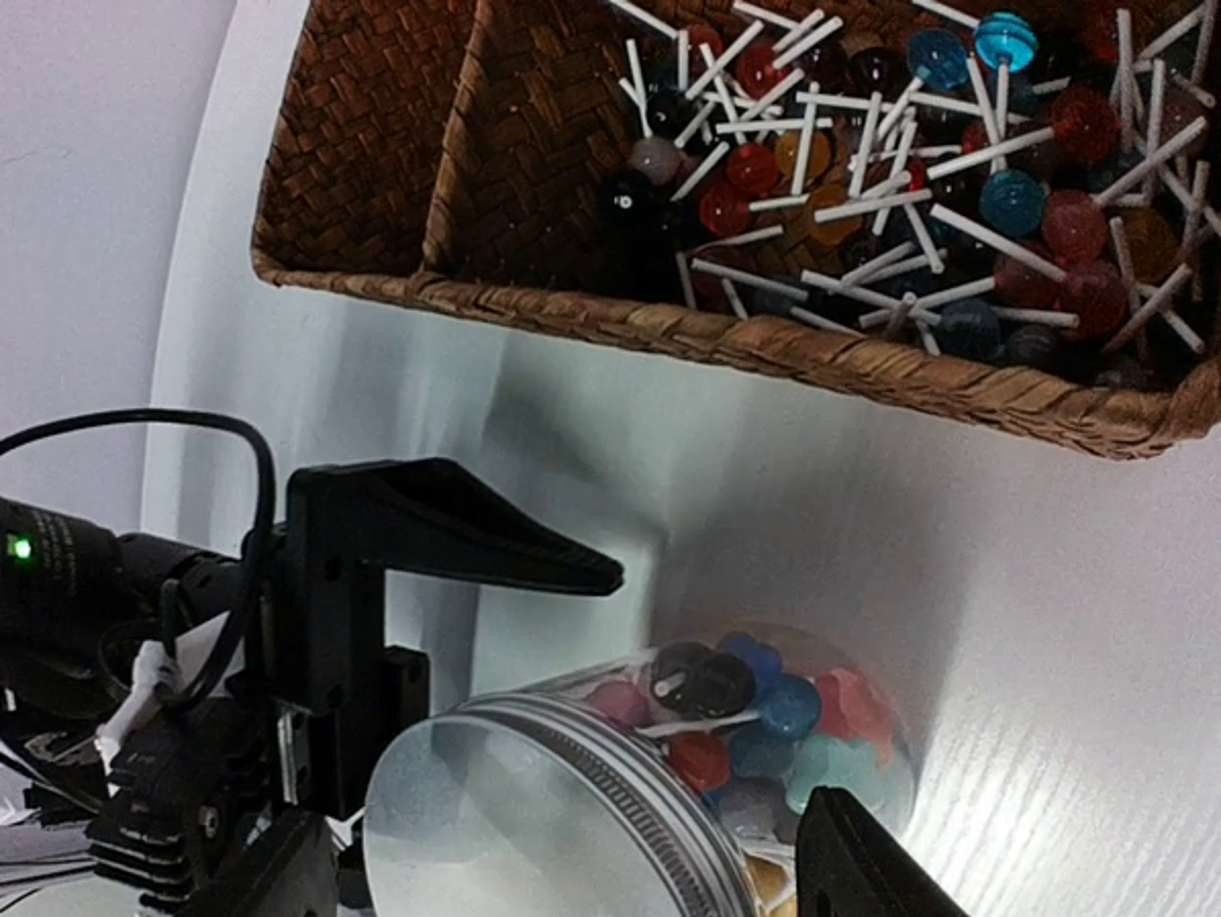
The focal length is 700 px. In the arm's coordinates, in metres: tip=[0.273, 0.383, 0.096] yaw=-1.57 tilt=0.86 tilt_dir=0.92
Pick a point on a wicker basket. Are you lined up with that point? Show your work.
Wicker basket: pixel (452, 131)
Going straight down, the gripper lands at: (702, 766)
Offset right in the image ≈ -0.043 m
Offset up in the image ≈ 0.131 m
Image right, in the arm's axes = (cos(yaw), sin(yaw)) = (cos(-1.57), sin(-1.57)) = (0.001, -1.000)
Image up, in the arm's axes = (-sin(yaw), cos(yaw)) = (1.000, 0.001)
Move = offset right × image right + offset up × image up = -0.043 × (0.001, -1.000) + 0.131 × (1.000, 0.001) = (0.131, 0.043) m
Target = tip + move = (0.273, 0.383) + (0.131, 0.043) = (0.404, 0.426) m
Distance to move = √(0.131² + 0.043²) = 0.138 m
Lined up (within 0.02 m)? 0.138 ≥ 0.02, so no
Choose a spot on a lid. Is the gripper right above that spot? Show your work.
Lid: pixel (538, 848)
Going straight down, the gripper lands at: (702, 766)
Offset right in the image ≈ -0.004 m
Offset up in the image ≈ -0.002 m
Image right, in the arm's axes = (cos(yaw), sin(yaw)) = (cos(-1.57), sin(-1.57)) = (0.001, -1.000)
Image up, in the arm's axes = (-sin(yaw), cos(yaw)) = (1.000, 0.001)
Move = offset right × image right + offset up × image up = -0.004 × (0.001, -1.000) + (-0.002) × (1.000, 0.001) = (-0.002, 0.004) m
Target = tip + move = (0.273, 0.383) + (-0.002, 0.004) = (0.271, 0.387) m
Distance to move = √((-0.002)² + 0.004²) = 0.004 m
Lined up (within 0.02 m)? 0.004 < 0.02, so yes
